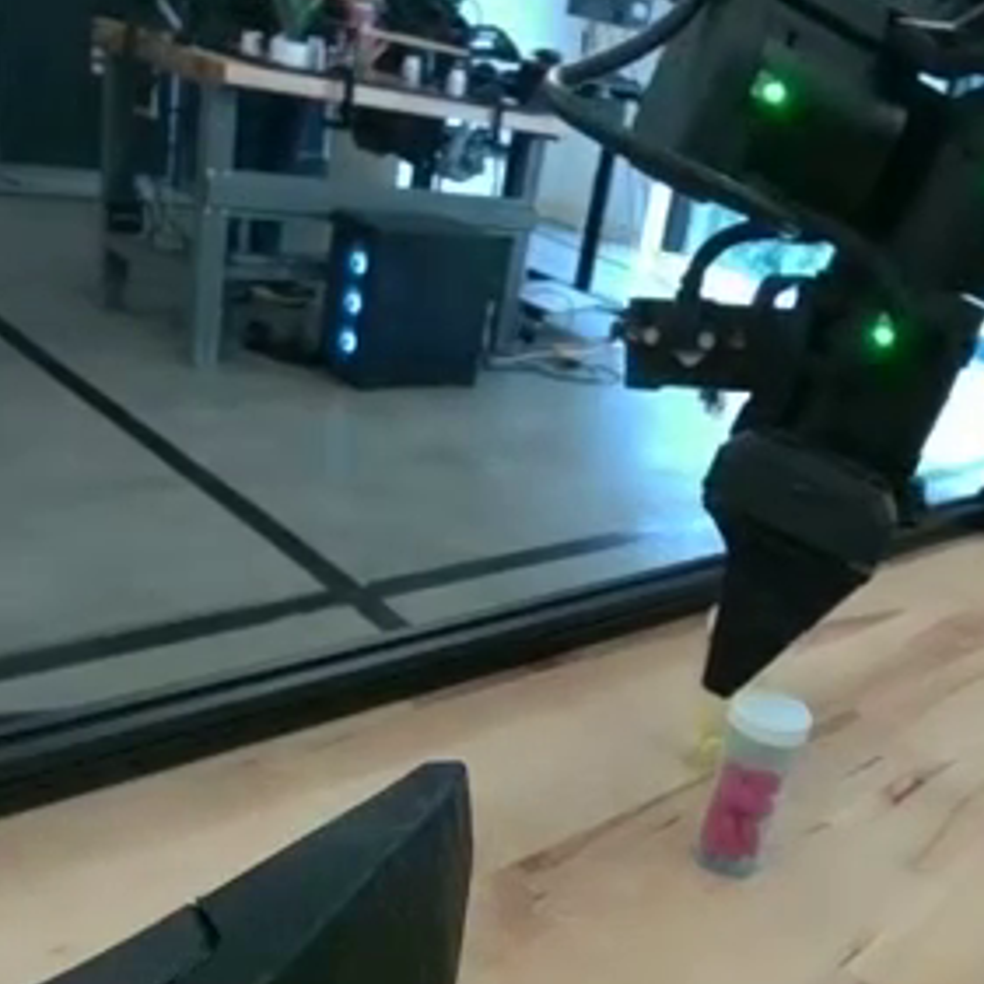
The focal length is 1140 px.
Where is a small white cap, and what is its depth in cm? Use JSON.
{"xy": [772, 719], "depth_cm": 37.1}
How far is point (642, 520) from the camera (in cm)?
278.0
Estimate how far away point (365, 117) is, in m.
3.22
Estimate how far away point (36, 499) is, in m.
2.21
